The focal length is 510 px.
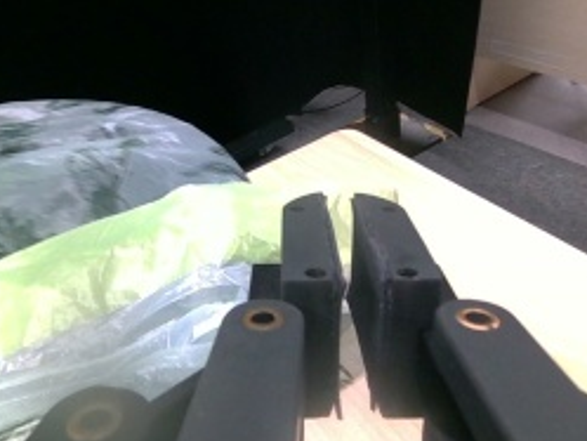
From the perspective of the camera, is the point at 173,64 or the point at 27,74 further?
the point at 173,64

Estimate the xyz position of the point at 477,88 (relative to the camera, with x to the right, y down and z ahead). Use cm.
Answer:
(70.2, -50.5, 193.6)

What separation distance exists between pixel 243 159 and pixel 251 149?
4.1 cm

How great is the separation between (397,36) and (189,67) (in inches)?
25.48

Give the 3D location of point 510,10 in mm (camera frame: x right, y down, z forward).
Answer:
(691, -669, 1602)

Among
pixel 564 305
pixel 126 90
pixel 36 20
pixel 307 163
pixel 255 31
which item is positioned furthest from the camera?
pixel 255 31

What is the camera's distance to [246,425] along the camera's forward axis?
5.0 centimetres

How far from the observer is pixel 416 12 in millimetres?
1463

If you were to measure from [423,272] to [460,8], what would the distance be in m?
1.446

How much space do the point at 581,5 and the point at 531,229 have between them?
4.103 ft

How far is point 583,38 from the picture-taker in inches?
57.19

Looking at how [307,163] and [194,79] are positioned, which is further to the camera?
[194,79]

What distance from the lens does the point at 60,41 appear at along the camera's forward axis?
1.223 meters

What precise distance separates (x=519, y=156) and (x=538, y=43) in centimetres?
35.9

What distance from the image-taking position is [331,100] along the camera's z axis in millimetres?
1992

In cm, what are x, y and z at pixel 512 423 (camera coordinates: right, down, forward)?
(2.1, 2.0, 5.0)

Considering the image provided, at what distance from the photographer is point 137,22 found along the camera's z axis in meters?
1.318

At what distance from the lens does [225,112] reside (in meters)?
1.642

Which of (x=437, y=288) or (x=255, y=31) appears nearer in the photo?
(x=437, y=288)

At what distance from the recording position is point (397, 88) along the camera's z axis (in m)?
1.711

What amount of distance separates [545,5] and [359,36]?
1.954ft

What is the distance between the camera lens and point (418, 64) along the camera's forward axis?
1571mm

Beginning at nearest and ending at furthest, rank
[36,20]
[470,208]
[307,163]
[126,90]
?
[470,208] → [307,163] → [36,20] → [126,90]
